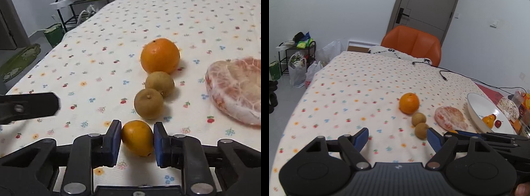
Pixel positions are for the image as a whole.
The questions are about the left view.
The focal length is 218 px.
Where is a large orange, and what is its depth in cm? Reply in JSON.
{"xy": [159, 55], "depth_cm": 22.1}
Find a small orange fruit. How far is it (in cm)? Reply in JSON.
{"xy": [138, 138], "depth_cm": 12.6}
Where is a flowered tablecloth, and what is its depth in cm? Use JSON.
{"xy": [205, 19], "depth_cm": 33.4}
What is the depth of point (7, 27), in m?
2.44
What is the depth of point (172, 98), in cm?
20.6
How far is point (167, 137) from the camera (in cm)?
10.5
